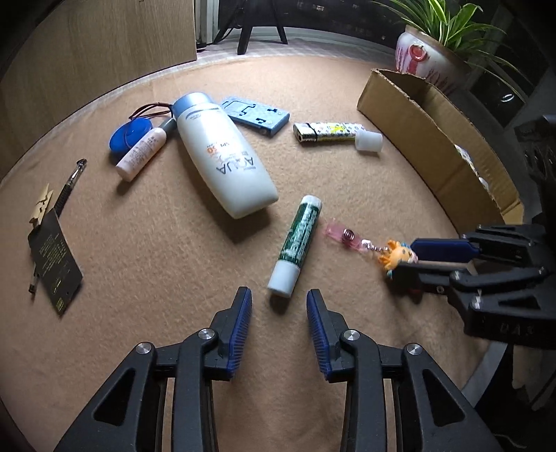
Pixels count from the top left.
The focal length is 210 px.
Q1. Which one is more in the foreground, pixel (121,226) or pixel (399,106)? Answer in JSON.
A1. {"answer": "pixel (121,226)"}

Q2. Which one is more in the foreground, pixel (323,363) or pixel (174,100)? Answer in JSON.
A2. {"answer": "pixel (323,363)"}

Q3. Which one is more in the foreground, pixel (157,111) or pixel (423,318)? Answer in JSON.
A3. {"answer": "pixel (423,318)"}

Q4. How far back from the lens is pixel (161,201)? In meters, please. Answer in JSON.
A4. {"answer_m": 0.149}

